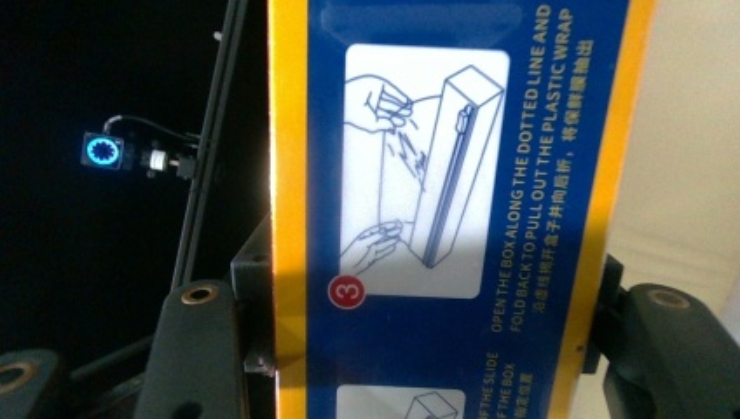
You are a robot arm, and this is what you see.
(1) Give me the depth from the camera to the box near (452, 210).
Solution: 6.5 cm
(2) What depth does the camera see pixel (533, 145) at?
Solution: 6.2 cm
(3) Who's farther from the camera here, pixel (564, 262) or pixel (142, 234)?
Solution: pixel (142, 234)
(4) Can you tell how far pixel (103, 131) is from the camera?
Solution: 83.7 cm
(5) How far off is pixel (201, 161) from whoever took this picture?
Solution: 90.4 cm
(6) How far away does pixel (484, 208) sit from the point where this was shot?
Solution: 6.5 cm
